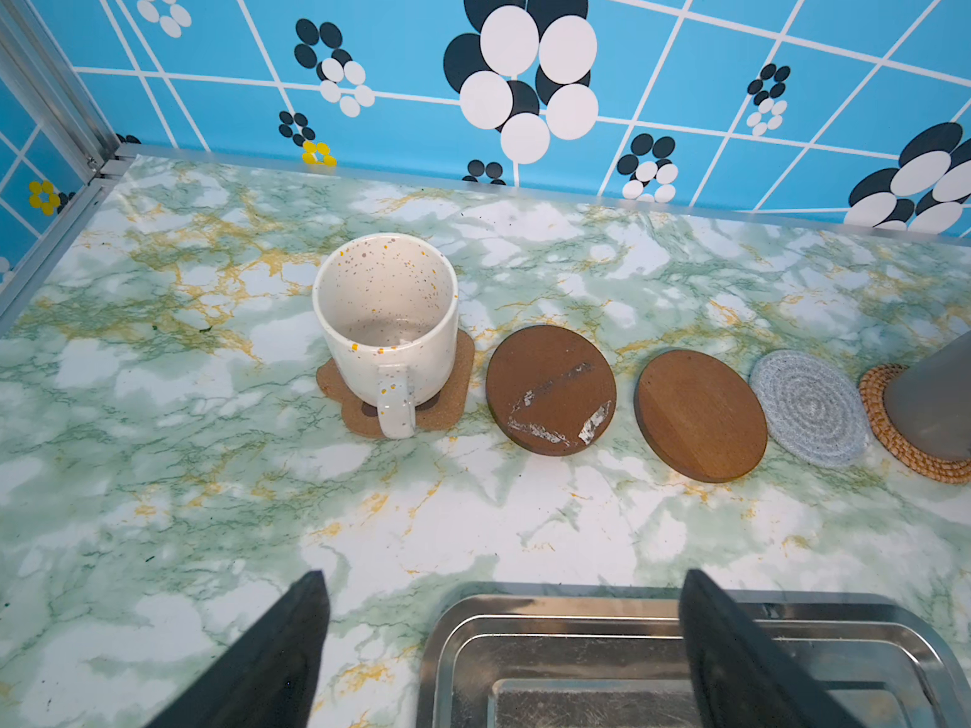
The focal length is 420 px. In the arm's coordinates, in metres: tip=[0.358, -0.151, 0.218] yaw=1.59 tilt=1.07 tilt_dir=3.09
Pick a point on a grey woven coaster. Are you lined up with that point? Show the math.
Grey woven coaster: pixel (805, 408)
Going straight down, the gripper lands at: (457, 635)
Offset right in the image ≈ 0.295 m
Offset up in the image ≈ 0.154 m
Image right, in the arm's axes = (cos(yaw), sin(yaw)) = (cos(1.59), sin(1.59)) = (-0.019, 1.000)
Image up, in the arm's axes = (-sin(yaw), cos(yaw)) = (-1.000, -0.019)
Move = offset right × image right + offset up × image up = 0.295 × (-0.019, 1.000) + 0.154 × (-1.000, -0.019) = (-0.160, 0.292) m
Target = tip + move = (0.358, -0.151) + (-0.160, 0.292) = (0.198, 0.141) m
Length of the move = √((-0.160)² + 0.292²) = 0.333 m
Lined up (within 0.02 m)? 0.333 ≥ 0.02, so no
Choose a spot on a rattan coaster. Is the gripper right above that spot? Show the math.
Rattan coaster: pixel (914, 457)
Going straight down, the gripper lands at: (457, 635)
Offset right in the image ≈ 0.380 m
Offset up in the image ≈ 0.116 m
Image right, in the arm's axes = (cos(yaw), sin(yaw)) = (cos(1.59), sin(1.59)) = (-0.019, 1.000)
Image up, in the arm's axes = (-sin(yaw), cos(yaw)) = (-1.000, -0.019)
Move = offset right × image right + offset up × image up = 0.380 × (-0.019, 1.000) + 0.116 × (-1.000, -0.019) = (-0.123, 0.378) m
Target = tip + move = (0.358, -0.151) + (-0.123, 0.378) = (0.235, 0.227) m
Length of the move = √((-0.123)² + 0.378²) = 0.398 m
Lined up (within 0.02 m)? 0.398 ≥ 0.02, so no
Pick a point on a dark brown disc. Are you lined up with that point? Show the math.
Dark brown disc: pixel (551, 392)
Going straight down, the gripper lands at: (457, 635)
Offset right in the image ≈ 0.069 m
Offset up in the image ≈ 0.156 m
Image right, in the arm's axes = (cos(yaw), sin(yaw)) = (cos(1.59), sin(1.59)) = (-0.019, 1.000)
Image up, in the arm's axes = (-sin(yaw), cos(yaw)) = (-1.000, -0.019)
Move = offset right × image right + offset up × image up = 0.069 × (-0.019, 1.000) + 0.156 × (-1.000, -0.019) = (-0.157, 0.066) m
Target = tip + move = (0.358, -0.151) + (-0.157, 0.066) = (0.201, -0.085) m
Length of the move = √((-0.157)² + 0.066²) = 0.170 m
Lined up (within 0.02 m)? 0.170 ≥ 0.02, so no
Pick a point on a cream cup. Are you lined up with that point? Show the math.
Cream cup: pixel (388, 320)
Going straight down, the gripper lands at: (457, 635)
Offset right in the image ≈ -0.067 m
Offset up in the image ≈ 0.205 m
Image right, in the arm's axes = (cos(yaw), sin(yaw)) = (cos(1.59), sin(1.59)) = (-0.019, 1.000)
Image up, in the arm's axes = (-sin(yaw), cos(yaw)) = (-1.000, -0.019)
Move = offset right × image right + offset up × image up = -0.067 × (-0.019, 1.000) + 0.205 × (-1.000, -0.019) = (-0.204, -0.071) m
Target = tip + move = (0.358, -0.151) + (-0.204, -0.071) = (0.154, -0.222) m
Length of the move = √((-0.204)² + (-0.071)²) = 0.216 m
Lined up (within 0.02 m)? 0.216 ≥ 0.02, so no
